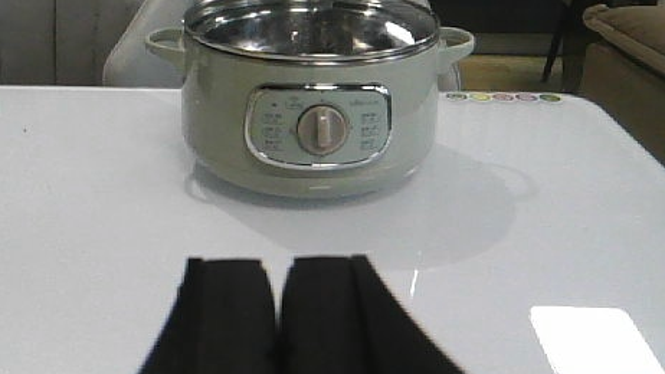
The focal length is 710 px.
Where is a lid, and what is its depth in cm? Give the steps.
Location: (356, 26)
Endpoints: (186, 31), (436, 22)
Size in pixels = sqrt((436 - 186)^2 + (31 - 22)^2) = 250 px
Actual size ≈ 22.6 cm
Depth = focal length * actual size / size in pixels = 710 * 22.6 / 250 = 64.2 cm
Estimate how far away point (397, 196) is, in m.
0.64
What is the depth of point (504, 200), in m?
0.64
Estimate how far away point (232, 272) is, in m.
0.11
